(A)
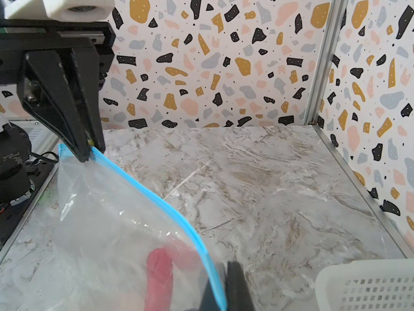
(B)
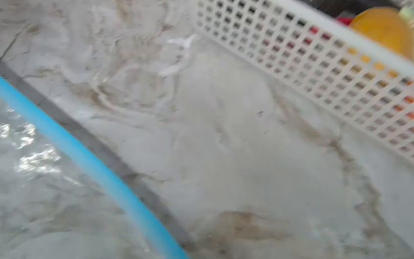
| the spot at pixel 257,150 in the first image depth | 0.702 m |
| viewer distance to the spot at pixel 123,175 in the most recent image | 0.262 m |
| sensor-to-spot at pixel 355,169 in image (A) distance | 0.658 m |
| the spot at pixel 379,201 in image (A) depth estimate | 0.577 m |
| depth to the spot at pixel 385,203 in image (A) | 0.564 m |
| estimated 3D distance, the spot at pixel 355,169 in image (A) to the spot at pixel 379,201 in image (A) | 0.104 m |
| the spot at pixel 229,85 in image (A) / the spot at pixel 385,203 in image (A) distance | 0.509 m |
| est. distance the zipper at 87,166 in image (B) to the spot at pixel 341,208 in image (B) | 0.207 m |
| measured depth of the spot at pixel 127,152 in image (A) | 0.691 m |
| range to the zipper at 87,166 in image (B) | 0.245 m |
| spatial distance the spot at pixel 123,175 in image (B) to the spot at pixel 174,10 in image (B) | 0.206 m |
